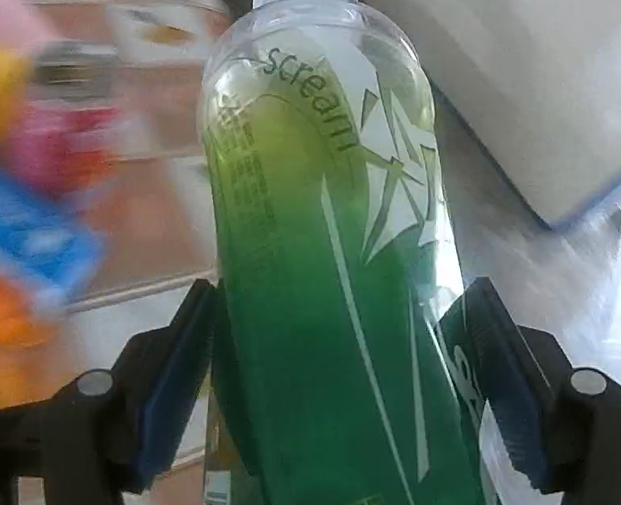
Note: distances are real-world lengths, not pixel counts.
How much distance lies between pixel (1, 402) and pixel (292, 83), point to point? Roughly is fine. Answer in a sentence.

I'd say 212 mm.

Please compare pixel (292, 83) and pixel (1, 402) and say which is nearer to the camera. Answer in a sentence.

Pixel (292, 83) is nearer.

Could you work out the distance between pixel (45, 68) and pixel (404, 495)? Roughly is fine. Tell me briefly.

Approximately 243 mm.

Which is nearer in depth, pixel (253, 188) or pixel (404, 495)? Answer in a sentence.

Pretty sure it's pixel (404, 495).

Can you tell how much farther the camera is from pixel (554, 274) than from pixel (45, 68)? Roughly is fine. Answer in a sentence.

The gap is 1190 mm.

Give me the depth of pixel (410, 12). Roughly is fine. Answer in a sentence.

That's 1696 mm.

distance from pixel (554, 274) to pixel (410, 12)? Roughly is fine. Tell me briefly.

Straight line: 1110 mm.

